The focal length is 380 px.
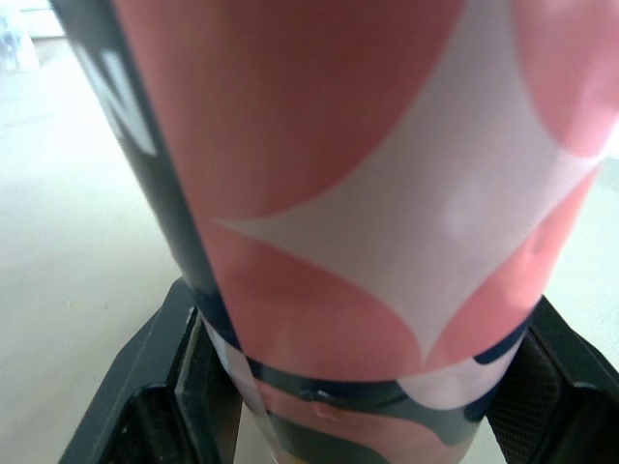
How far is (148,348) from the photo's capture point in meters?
0.062

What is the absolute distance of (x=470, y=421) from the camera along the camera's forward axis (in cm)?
6.6

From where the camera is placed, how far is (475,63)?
3.5cm

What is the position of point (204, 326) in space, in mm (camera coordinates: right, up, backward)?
(-19, -16, -66)

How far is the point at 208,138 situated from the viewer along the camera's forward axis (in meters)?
0.040

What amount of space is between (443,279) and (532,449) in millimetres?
38

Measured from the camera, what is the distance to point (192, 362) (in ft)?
0.200

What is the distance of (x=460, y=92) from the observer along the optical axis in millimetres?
37

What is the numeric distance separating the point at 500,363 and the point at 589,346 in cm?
1.6

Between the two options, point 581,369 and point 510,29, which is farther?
point 581,369

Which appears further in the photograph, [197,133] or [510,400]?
[510,400]

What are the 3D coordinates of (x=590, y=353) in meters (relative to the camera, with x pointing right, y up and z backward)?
(0.046, -0.019, -0.061)

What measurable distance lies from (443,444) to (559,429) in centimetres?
1.8

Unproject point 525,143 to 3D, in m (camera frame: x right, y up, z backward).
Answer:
(0.024, 0.010, -0.042)

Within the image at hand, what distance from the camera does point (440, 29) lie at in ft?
0.110

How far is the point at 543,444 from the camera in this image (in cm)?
6.1

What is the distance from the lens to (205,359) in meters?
0.062

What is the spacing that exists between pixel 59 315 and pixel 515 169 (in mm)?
130

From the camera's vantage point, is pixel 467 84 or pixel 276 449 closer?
pixel 467 84

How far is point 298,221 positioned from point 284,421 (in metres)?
0.037
